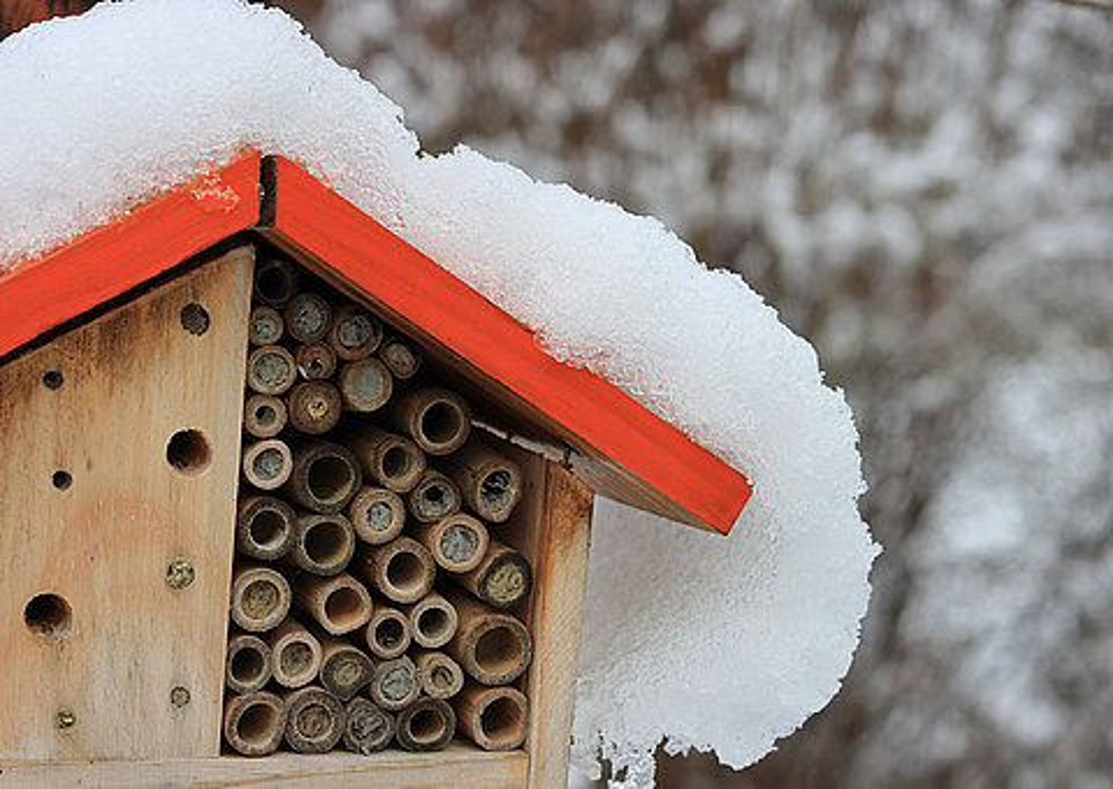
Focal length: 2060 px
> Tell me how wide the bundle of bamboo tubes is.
Close to 0.080 m.
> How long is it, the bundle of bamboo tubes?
Somewhere around 0.140 m.
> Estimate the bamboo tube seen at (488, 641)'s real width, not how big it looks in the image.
Something like 0.022 m.
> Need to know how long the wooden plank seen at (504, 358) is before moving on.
About 0.160 m.
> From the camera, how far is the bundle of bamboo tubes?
The bundle of bamboo tubes sits about 0.600 m away.
